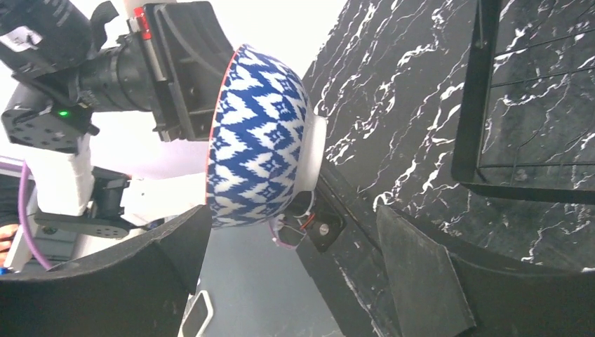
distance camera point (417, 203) Looks like 38.8 cm.
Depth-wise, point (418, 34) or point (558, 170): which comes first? Closer: point (558, 170)
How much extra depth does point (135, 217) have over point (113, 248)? 39.1 cm more distance.
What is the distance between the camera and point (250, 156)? It's roughly 14.5 cm from the lens.
